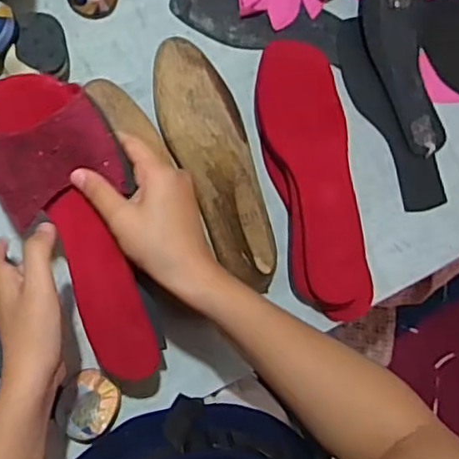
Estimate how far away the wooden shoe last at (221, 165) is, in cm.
56.2
